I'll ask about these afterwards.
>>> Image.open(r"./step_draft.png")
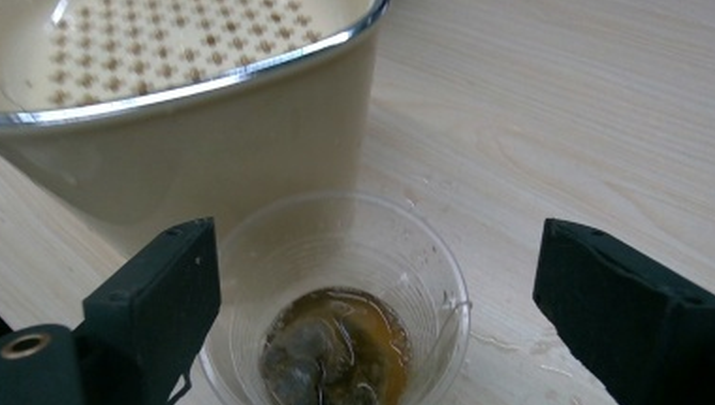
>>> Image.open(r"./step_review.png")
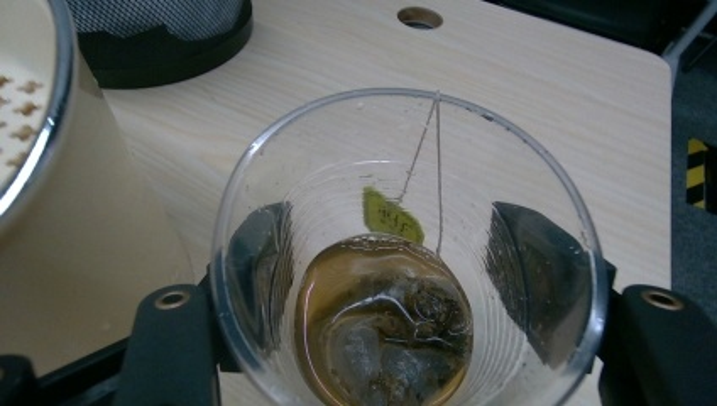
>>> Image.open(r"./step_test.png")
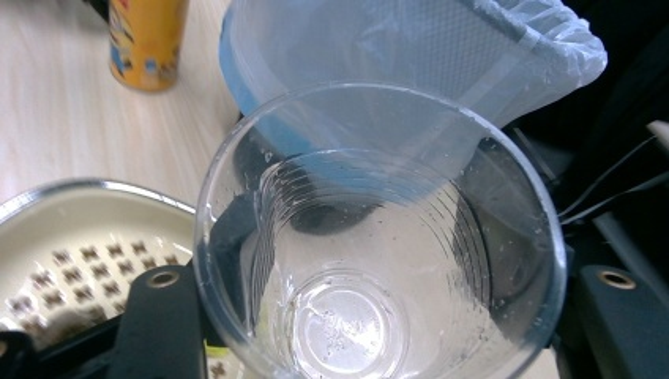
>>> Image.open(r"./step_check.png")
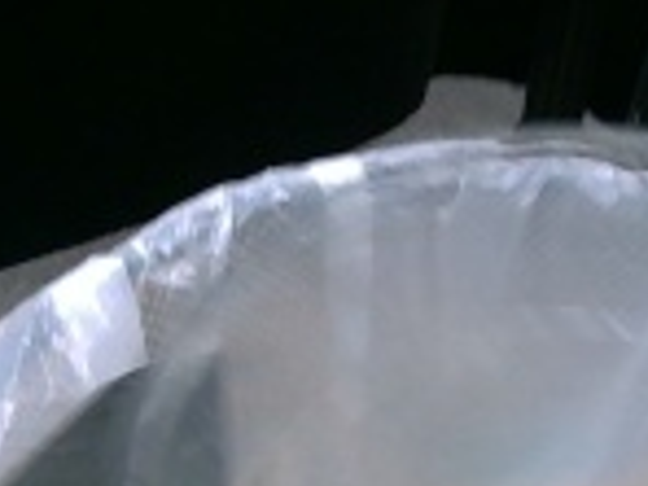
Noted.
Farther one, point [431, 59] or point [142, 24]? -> point [431, 59]
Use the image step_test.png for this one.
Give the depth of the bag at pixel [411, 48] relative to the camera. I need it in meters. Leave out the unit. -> 0.179
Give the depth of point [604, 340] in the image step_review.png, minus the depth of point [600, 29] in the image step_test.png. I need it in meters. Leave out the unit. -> -1.552
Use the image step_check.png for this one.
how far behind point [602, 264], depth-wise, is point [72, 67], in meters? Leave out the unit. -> 1.114
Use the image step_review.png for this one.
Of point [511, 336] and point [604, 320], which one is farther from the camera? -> point [511, 336]
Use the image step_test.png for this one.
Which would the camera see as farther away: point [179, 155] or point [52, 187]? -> point [179, 155]
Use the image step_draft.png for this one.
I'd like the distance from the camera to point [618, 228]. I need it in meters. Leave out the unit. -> 0.233
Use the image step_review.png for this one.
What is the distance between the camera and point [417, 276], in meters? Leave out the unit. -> 0.147
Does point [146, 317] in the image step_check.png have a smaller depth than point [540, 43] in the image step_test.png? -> No
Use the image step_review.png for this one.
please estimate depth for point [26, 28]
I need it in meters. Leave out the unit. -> 0.127
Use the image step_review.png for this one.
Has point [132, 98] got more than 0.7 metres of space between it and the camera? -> No
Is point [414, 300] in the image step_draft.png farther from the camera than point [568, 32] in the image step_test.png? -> No
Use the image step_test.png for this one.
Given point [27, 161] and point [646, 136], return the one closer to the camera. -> point [27, 161]
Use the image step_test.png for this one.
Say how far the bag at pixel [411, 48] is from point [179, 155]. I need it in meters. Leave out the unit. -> 0.265
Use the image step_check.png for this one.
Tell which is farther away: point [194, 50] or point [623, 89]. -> point [623, 89]
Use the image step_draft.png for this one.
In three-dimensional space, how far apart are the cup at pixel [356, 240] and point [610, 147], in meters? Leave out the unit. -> 0.180
